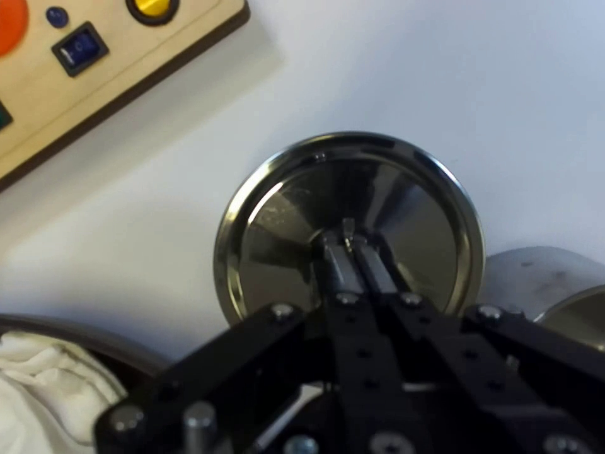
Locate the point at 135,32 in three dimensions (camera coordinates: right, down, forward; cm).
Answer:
(-7.4, -8.6, 20.0)

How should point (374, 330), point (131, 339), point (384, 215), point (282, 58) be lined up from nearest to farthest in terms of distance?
point (374, 330), point (384, 215), point (282, 58), point (131, 339)

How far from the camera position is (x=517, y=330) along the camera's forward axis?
11.9 centimetres

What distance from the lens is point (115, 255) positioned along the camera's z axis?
24.5 centimetres

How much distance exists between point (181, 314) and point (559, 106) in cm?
22.1

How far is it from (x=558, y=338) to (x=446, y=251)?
7.8cm

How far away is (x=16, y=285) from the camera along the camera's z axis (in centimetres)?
24.6

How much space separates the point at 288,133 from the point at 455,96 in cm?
8.4

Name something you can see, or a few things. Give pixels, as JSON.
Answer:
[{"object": "pot", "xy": [604, 316]}]

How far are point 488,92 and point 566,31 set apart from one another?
0.142 feet

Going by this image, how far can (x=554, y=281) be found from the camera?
7.97 inches

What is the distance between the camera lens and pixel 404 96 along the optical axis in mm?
233

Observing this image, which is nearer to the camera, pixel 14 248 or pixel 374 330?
pixel 374 330

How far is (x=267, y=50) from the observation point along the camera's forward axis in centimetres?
22.6

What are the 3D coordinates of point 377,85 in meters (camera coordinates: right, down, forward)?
(0.036, -0.070, 0.232)

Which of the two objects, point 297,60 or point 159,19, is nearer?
point 159,19

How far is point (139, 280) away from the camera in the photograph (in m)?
0.248

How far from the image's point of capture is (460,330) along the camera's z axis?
12.2 cm
